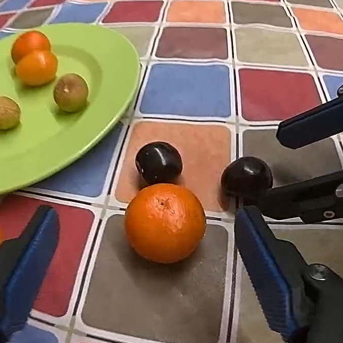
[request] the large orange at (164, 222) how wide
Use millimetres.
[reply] 38 mm
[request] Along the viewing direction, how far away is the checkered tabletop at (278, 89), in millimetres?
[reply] 237 mm
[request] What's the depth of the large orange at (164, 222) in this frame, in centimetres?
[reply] 14 cm
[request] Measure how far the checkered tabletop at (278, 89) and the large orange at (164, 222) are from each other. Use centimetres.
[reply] 16 cm
